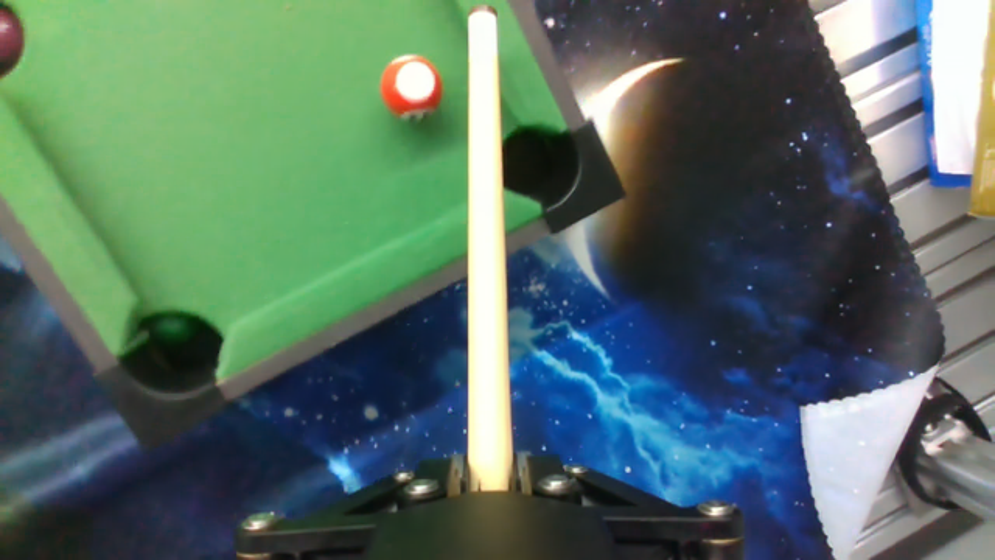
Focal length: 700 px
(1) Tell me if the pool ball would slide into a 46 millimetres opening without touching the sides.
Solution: Yes
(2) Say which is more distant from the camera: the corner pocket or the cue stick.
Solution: The corner pocket
